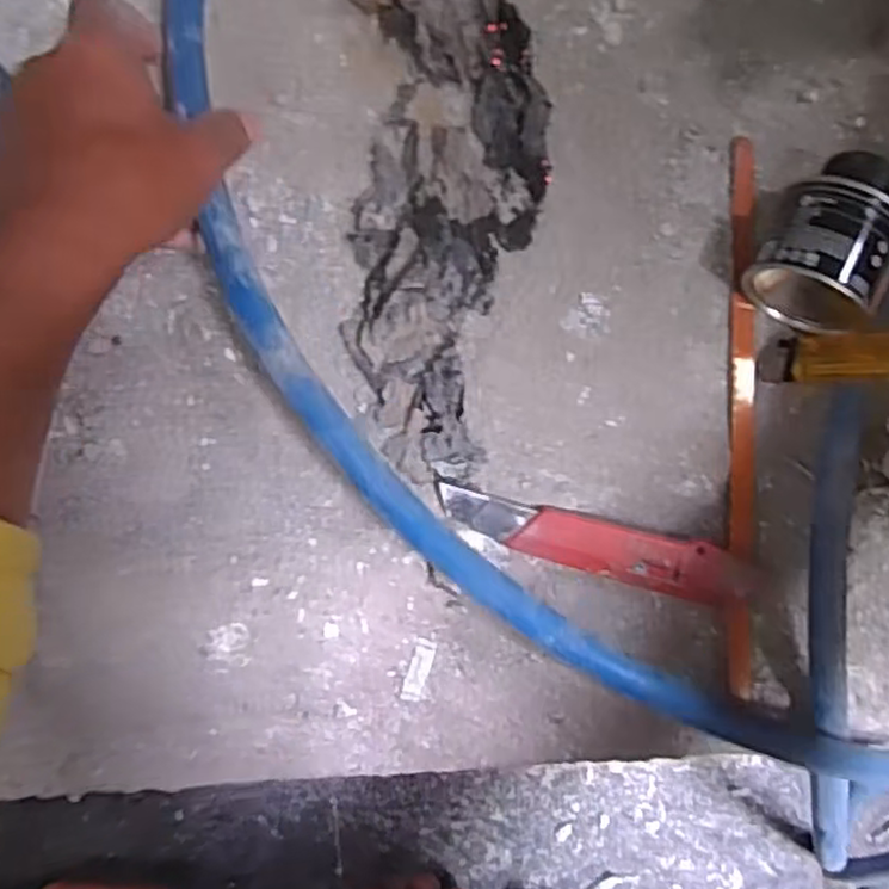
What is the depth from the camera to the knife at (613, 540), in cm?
43.8
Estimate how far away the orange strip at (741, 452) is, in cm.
45.5
